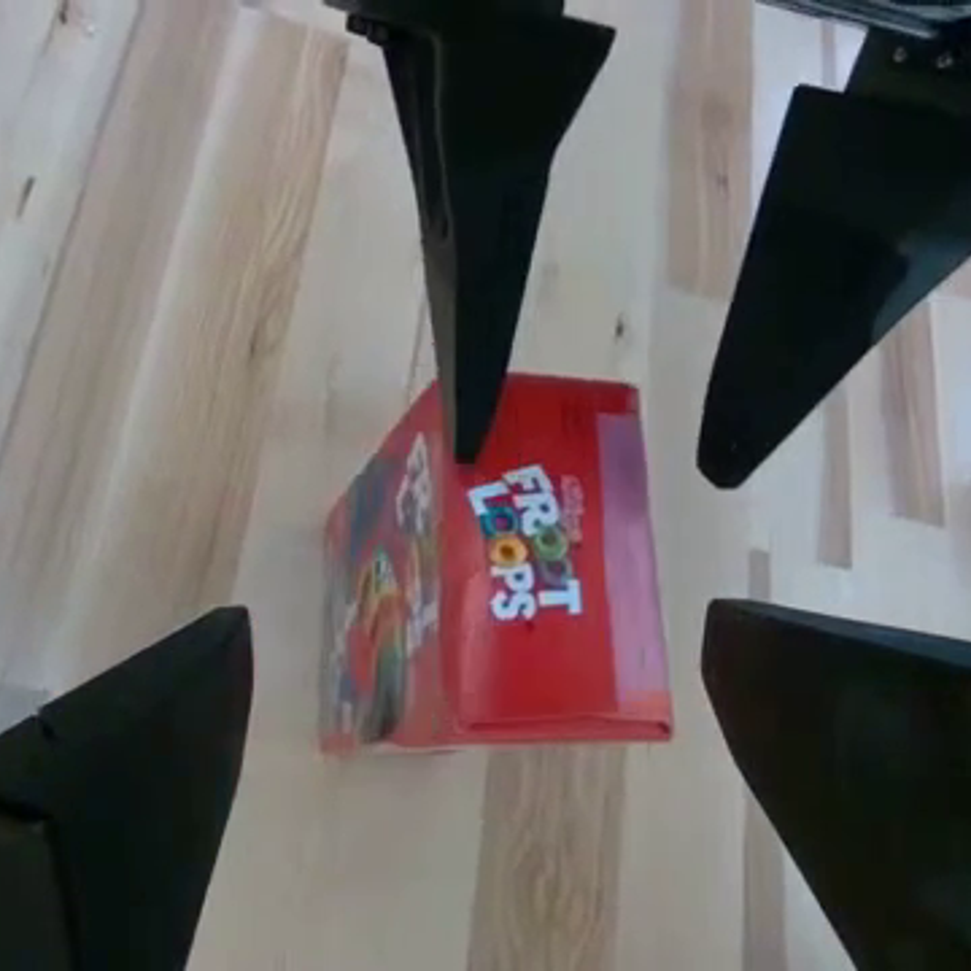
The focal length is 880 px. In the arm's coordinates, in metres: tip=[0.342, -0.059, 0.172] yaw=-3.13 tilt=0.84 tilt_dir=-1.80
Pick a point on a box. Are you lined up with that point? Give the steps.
Box: pixel (492, 637)
Spot straight below the gripper: (285, 803)
Gap right in the image ≈ 0.018 m
Gap up in the image ≈ 0.015 m
Image right, in the arm's axes = (cos(yaw), sin(yaw)) = (cos(-3.13), sin(-3.13)) = (-1.000, -0.012)
Image up, in the arm's axes = (-sin(yaw), cos(yaw)) = (0.012, -1.000)
Move = gap right × image right + gap up × image up = 0.018 × (-1.000, -0.012) + 0.015 × (0.012, -1.000) = (-0.018, -0.015) m
New position = tip + move = (0.342, -0.059) + (-0.018, -0.015) = (0.324, -0.074) m
Distance to move = √((-0.018)² + (-0.015)²) = 0.023 m
Lined up (within 0.02 m)? 0.023 ≥ 0.02, so no
